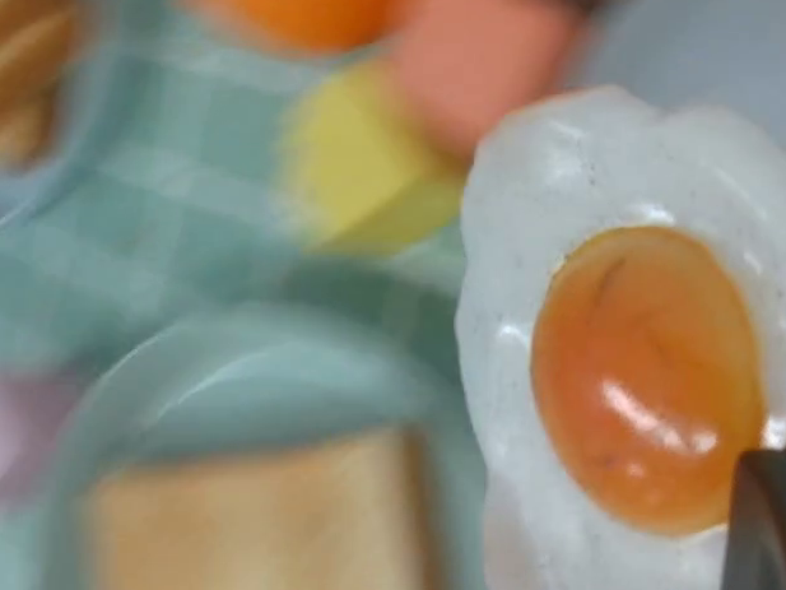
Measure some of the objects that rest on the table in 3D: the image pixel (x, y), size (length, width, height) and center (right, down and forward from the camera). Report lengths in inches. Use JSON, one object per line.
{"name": "yellow block", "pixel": [361, 180], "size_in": [1.5, 1.4, 1.6], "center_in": [0.0, -1.3, 11.3]}

